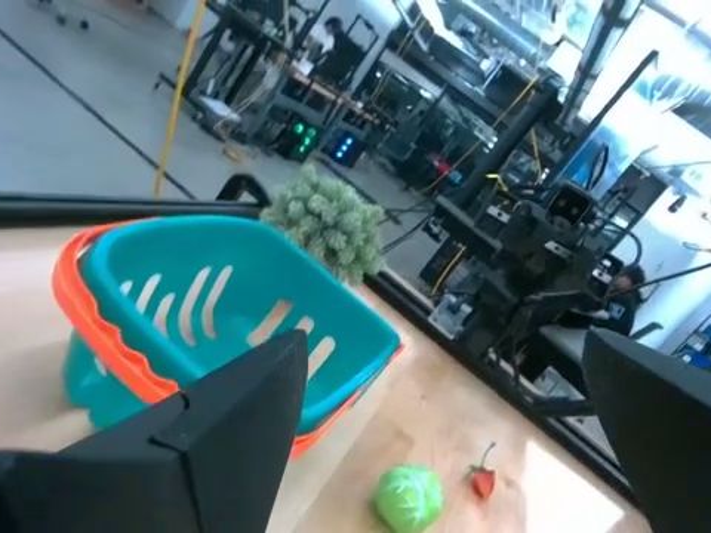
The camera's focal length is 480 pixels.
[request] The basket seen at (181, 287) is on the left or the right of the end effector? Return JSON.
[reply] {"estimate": "left"}
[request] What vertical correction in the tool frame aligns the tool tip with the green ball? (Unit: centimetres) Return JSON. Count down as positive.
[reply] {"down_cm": 21.3}
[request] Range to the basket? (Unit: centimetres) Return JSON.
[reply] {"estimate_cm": 35.8}
